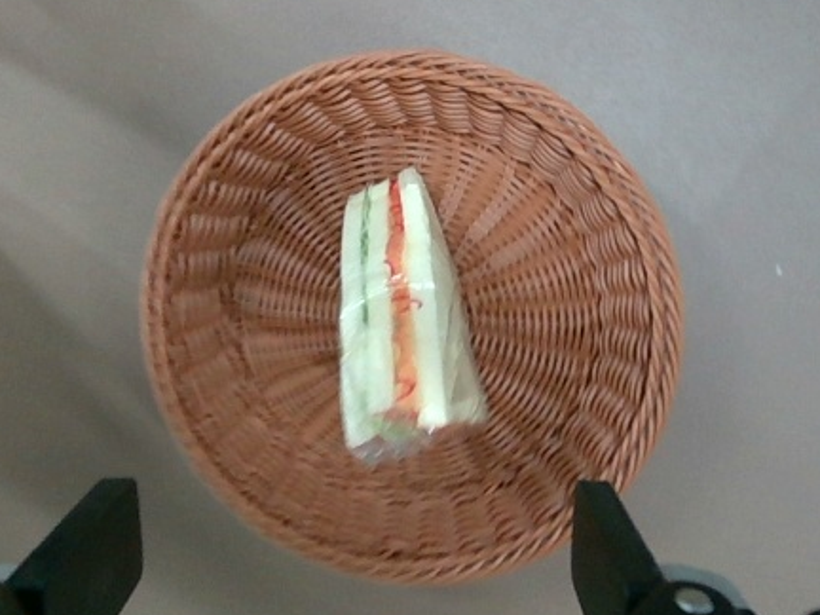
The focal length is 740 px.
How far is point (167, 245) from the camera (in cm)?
40.5
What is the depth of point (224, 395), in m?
0.442
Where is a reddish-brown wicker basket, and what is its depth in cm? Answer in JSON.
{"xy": [243, 357], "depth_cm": 45.3}
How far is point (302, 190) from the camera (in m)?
0.432
